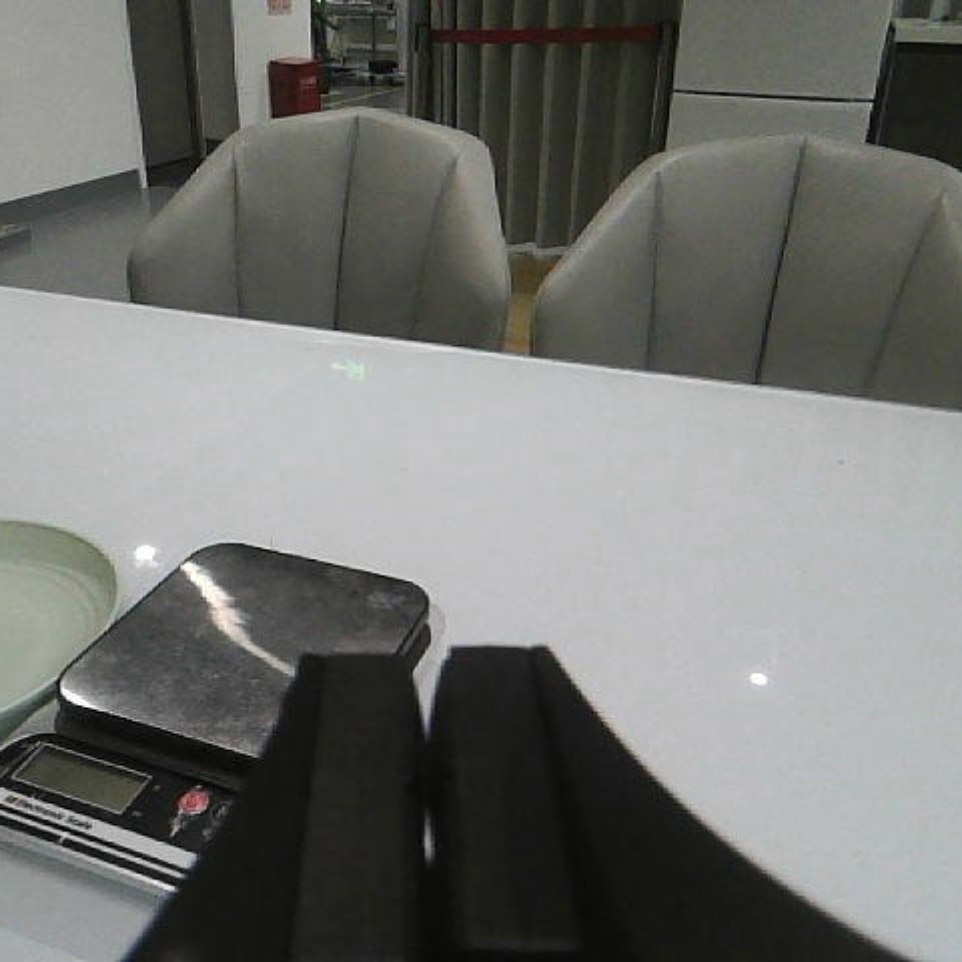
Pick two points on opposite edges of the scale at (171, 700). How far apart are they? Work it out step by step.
True span ≈ 19.8 cm
Opposite edges: (42, 850), (345, 567)
Apparent span = √((345 - 42)² + (850 - 567)²) = 415 px
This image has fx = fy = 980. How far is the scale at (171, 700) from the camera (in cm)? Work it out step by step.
Depth = focal length · true span / apparent span = 980 · 19.8 / 415 = 46.8 cm
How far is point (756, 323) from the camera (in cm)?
113.2
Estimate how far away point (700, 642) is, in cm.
52.9
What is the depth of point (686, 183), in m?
1.125
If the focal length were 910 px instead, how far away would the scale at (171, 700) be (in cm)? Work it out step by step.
Depth = focal length · true span / apparent span = 910 · 19.8 / 415 = 43.4 cm
